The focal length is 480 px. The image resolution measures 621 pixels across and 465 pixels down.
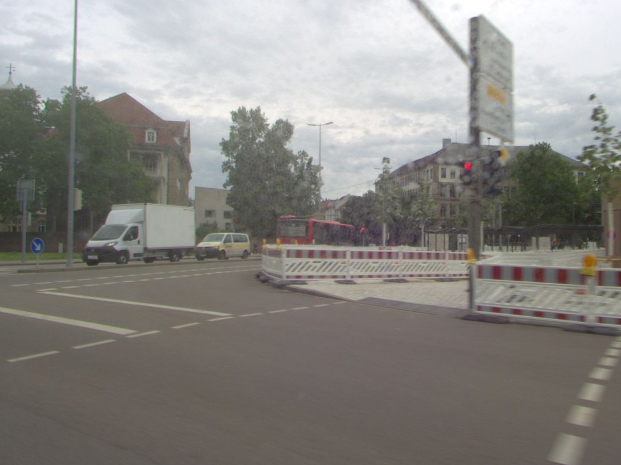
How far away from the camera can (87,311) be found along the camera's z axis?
9.81 meters

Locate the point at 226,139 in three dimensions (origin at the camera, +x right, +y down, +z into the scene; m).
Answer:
(-12.76, -13.78, 75.72)

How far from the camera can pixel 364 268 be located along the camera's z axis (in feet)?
86.3

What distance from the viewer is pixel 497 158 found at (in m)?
10.1

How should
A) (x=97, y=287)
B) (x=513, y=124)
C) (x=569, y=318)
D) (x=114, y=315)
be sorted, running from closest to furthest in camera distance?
(x=569, y=318), (x=114, y=315), (x=513, y=124), (x=97, y=287)

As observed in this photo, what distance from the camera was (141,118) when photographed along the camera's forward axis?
7702 centimetres

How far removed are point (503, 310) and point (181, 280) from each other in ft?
38.3

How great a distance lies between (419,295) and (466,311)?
2673 millimetres

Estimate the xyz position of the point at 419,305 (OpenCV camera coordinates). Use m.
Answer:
(2.55, 1.64, 10.95)

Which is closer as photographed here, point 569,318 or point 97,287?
point 569,318

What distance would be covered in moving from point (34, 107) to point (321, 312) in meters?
62.6

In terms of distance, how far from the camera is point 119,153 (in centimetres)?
6072

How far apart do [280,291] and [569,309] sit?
7.88m

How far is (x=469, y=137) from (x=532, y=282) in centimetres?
338

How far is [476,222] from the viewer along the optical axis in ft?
32.6

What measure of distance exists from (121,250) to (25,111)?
40.1 m

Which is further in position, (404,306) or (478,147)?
(404,306)

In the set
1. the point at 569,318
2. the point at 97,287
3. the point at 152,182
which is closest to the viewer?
the point at 569,318

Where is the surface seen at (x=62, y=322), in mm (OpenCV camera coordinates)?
(-4128, 1448, 8681)

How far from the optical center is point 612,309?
31.3 ft

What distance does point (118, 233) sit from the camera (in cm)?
2721

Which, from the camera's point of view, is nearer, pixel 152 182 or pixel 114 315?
pixel 114 315

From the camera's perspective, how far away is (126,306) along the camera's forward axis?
10370 mm
